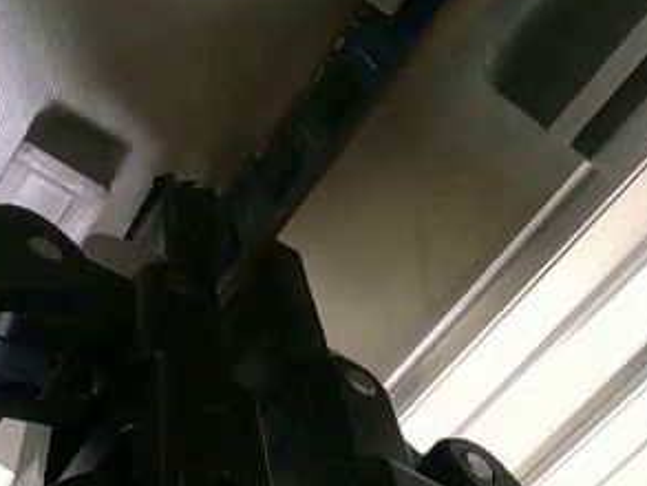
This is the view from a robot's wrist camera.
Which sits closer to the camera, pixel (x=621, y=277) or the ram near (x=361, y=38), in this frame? The ram near (x=361, y=38)
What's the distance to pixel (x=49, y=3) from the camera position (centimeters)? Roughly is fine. Around 14 centimeters
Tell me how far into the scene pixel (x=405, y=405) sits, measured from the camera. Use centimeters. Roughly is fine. Around 20 centimeters
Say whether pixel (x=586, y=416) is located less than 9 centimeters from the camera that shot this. No
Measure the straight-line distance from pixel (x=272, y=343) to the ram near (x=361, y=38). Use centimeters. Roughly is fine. Around 5 centimeters
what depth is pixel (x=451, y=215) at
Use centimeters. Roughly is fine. Around 17 centimeters
